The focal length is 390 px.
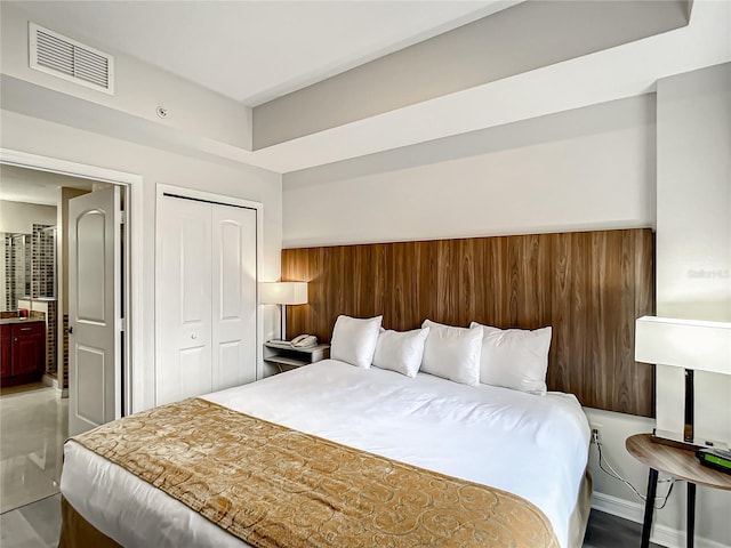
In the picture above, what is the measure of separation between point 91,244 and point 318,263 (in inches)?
75.5

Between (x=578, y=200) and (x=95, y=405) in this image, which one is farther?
(x=95, y=405)

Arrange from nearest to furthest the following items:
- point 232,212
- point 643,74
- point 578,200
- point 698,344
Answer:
point 698,344
point 643,74
point 578,200
point 232,212

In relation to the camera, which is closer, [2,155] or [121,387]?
[2,155]

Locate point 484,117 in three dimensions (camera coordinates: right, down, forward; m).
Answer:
(0.82, -1.07, 2.66)

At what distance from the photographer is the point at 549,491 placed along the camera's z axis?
1.42m

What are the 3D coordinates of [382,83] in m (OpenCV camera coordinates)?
(0.11, -1.27, 2.59)

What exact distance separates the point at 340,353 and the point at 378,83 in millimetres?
2051

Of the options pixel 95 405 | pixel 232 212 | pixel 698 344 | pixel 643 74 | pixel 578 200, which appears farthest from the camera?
pixel 232 212

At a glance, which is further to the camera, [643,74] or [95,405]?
[95,405]

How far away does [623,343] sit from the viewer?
237 centimetres

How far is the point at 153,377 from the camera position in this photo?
3.09 meters

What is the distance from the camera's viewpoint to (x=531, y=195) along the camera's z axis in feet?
8.98

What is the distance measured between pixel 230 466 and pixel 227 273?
2.39 meters

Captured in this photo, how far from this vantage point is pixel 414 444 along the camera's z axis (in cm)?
176

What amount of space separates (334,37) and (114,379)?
288cm

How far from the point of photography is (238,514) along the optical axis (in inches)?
49.1

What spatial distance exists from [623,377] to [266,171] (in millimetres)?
3528

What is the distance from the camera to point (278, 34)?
2.32 meters

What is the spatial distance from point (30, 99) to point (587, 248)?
3.54 m

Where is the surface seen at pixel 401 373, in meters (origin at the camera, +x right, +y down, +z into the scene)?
(0.27, 0.74, 2.88)

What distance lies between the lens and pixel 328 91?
285 cm

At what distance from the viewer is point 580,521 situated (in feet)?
6.44
